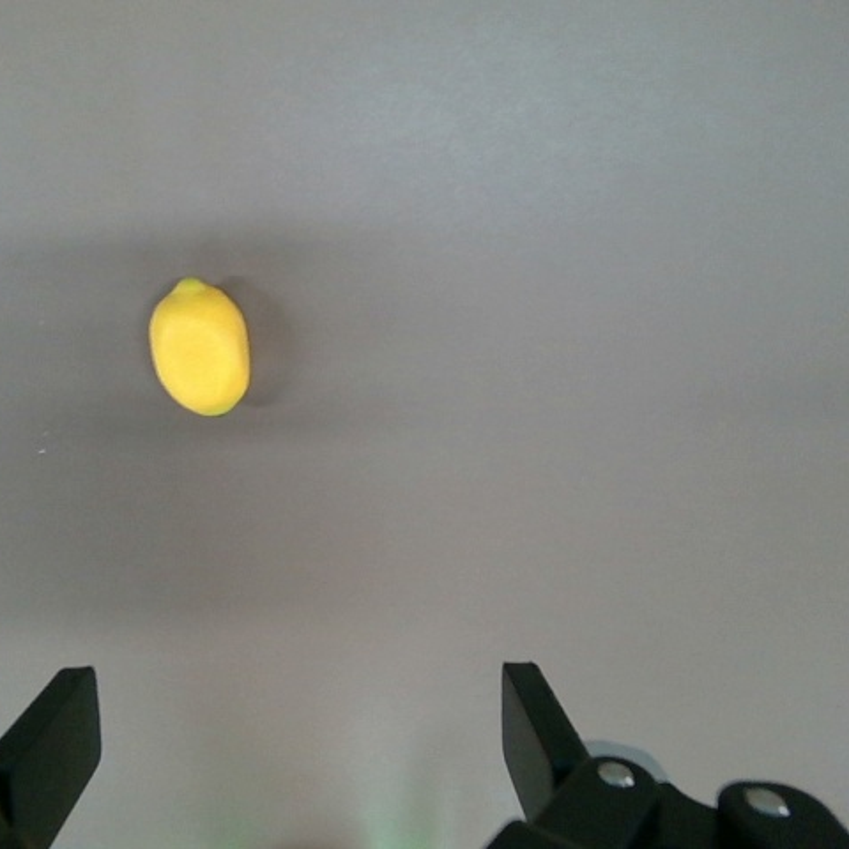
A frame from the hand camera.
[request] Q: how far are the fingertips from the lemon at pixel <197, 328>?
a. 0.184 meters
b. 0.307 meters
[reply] b
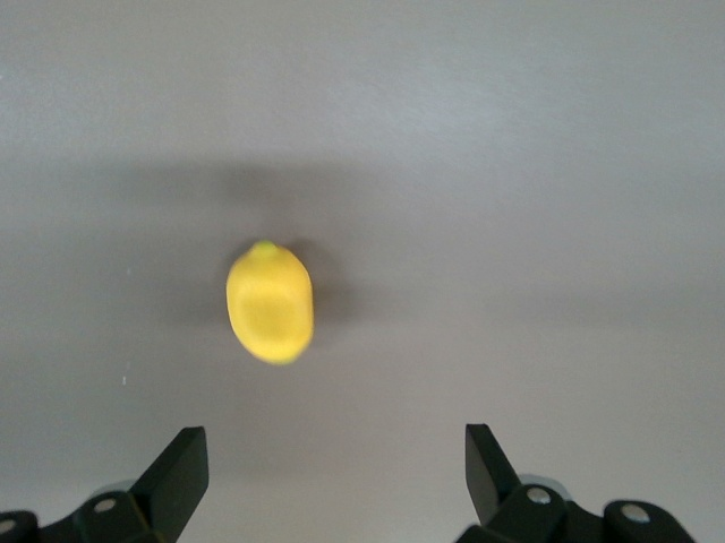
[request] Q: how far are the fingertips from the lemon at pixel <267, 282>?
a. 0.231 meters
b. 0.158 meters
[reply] b
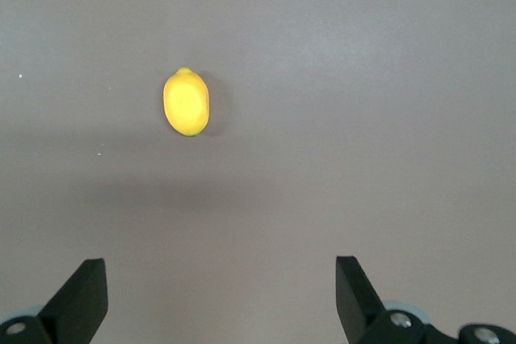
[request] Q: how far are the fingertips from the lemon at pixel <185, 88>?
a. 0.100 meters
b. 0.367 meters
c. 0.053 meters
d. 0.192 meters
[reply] b
